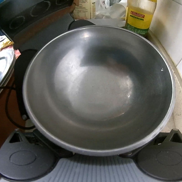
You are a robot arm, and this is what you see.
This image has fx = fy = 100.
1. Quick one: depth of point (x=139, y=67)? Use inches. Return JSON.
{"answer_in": 3.5}
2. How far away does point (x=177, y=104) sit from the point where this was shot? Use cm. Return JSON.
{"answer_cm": 12.2}
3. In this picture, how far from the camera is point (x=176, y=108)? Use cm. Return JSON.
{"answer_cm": 12.3}
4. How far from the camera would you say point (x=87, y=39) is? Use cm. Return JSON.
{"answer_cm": 9.5}
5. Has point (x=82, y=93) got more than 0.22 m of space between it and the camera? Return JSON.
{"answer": false}
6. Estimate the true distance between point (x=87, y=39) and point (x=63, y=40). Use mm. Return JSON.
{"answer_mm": 24}
